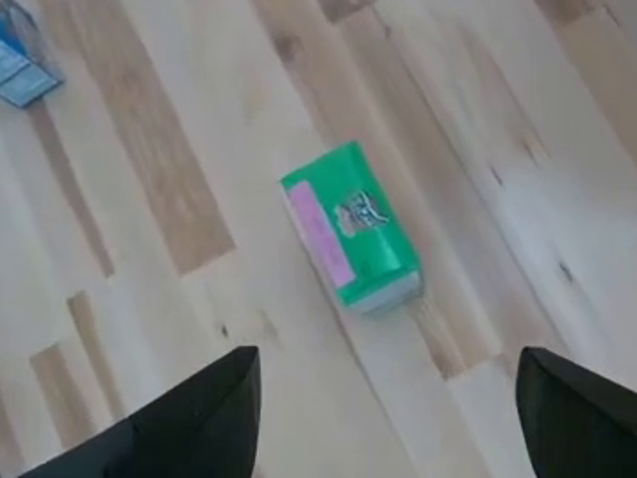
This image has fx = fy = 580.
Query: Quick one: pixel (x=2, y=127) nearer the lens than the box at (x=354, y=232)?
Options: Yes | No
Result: No
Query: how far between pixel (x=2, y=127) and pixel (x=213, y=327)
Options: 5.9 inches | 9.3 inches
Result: 9.3 inches
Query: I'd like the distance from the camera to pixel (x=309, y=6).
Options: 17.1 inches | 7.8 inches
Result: 17.1 inches
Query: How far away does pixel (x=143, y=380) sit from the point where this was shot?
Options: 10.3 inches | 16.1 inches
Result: 16.1 inches
